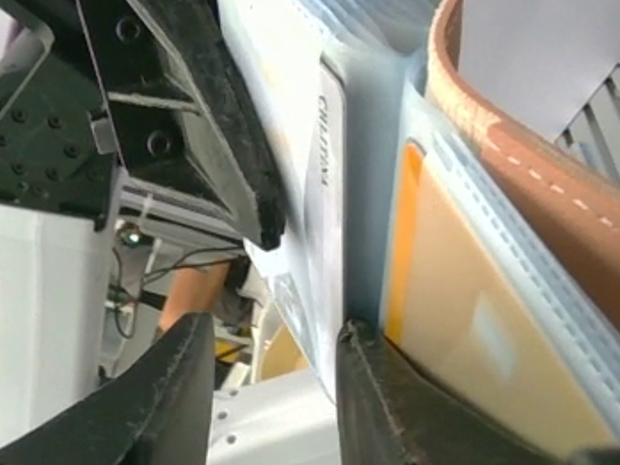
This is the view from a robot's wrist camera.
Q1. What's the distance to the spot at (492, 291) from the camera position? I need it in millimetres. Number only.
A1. 98

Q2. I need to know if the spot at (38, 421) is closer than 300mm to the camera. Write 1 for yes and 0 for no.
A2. 0

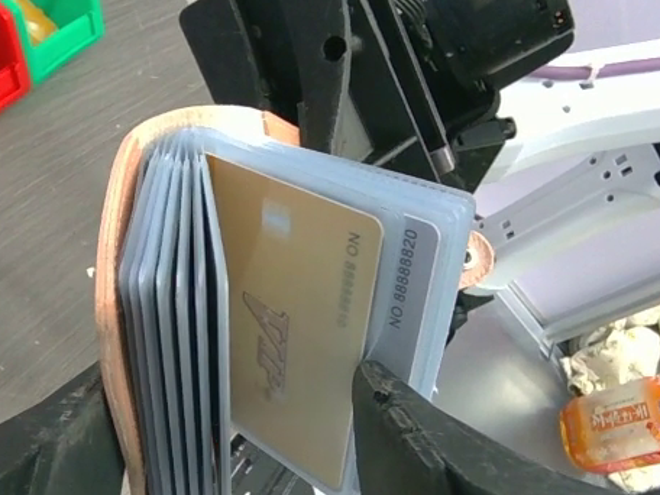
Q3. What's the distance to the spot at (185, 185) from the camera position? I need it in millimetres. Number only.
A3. 126

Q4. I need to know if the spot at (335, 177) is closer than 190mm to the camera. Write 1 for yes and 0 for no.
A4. 1

